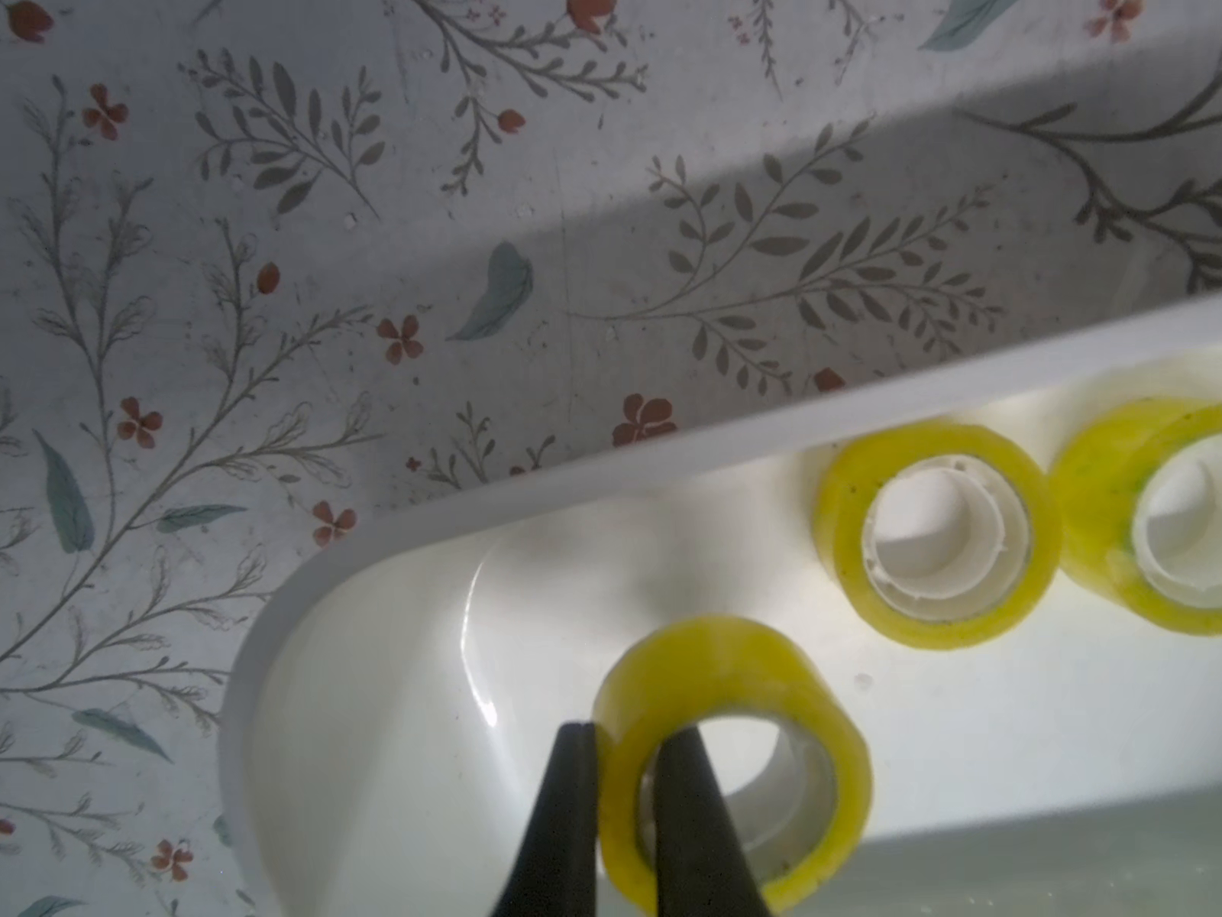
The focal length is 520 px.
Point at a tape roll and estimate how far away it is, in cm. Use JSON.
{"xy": [1204, 504], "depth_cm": 12.6}
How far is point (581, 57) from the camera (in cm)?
12.1
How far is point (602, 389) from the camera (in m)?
0.135
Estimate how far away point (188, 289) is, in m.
0.139
